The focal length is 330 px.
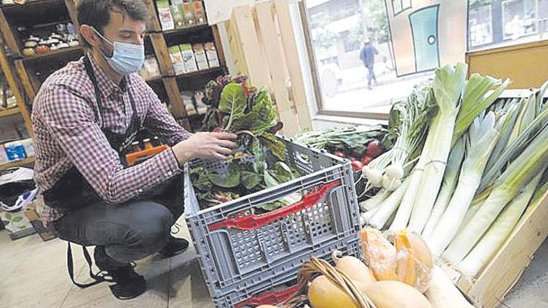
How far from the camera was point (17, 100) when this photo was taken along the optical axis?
2.28 meters

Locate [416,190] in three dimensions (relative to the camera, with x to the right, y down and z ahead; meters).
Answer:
(0.48, 0.12, 1.12)

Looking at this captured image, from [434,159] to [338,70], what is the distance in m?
1.94

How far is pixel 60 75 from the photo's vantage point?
3.53 ft

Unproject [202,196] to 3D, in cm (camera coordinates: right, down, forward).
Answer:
(-23, 14, 109)

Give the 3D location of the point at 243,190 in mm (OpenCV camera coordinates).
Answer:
(-106, 124, 1144)

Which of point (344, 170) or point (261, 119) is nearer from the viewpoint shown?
point (344, 170)

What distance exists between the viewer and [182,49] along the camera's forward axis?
8.23 ft

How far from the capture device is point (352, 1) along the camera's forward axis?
8.11ft

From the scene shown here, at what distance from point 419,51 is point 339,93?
3.21 ft

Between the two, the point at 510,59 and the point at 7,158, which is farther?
the point at 7,158

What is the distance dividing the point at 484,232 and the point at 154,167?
0.99m

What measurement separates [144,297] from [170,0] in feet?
6.70

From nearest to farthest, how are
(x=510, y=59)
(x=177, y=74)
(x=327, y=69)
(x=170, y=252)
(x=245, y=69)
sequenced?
(x=510, y=59), (x=170, y=252), (x=245, y=69), (x=177, y=74), (x=327, y=69)

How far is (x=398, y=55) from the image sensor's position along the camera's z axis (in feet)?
7.44

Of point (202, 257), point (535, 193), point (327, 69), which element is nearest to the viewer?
point (202, 257)

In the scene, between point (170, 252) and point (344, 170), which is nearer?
point (344, 170)

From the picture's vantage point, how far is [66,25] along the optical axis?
2.44 metres

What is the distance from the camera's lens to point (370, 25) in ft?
7.86

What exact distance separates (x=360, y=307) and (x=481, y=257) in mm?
555

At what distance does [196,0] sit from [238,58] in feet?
2.27

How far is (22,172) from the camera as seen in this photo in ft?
7.75

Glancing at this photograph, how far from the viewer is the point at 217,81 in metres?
1.36
